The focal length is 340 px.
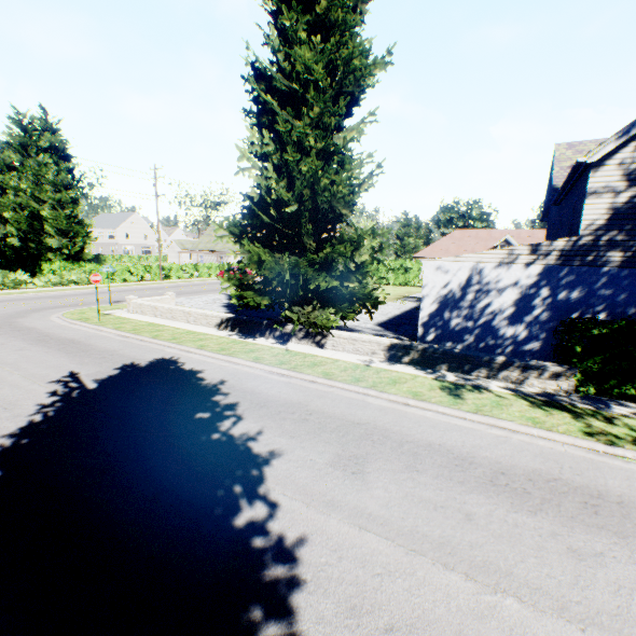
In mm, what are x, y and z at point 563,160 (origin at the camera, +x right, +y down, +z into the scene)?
(15569, -10002, 22185)

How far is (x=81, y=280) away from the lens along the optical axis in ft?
104

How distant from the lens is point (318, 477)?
579 cm

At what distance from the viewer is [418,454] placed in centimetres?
657

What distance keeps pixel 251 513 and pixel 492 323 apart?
1178cm

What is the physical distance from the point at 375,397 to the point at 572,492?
4439 millimetres

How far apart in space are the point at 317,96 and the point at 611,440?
12.2m

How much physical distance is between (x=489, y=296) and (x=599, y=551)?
10086mm

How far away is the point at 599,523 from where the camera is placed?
500 centimetres

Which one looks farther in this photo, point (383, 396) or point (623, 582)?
point (383, 396)

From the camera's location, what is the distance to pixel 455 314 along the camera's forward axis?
14063 millimetres

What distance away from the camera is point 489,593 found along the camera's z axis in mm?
3881

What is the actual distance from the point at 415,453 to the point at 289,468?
96.3 inches

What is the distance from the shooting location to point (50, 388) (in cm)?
895

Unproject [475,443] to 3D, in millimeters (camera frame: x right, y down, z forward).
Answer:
(3220, 2564, 7041)

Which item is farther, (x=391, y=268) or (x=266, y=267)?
(x=391, y=268)

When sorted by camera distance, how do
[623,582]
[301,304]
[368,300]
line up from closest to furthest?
[623,582] < [368,300] < [301,304]

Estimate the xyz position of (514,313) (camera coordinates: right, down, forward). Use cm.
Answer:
(738, -17, 1302)

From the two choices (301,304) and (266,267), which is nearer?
(266,267)

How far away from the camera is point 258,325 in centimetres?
1466

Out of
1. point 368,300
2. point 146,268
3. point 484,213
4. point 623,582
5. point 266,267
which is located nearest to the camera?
point 623,582

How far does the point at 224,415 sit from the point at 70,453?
289cm

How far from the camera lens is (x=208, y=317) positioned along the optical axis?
16.1 meters
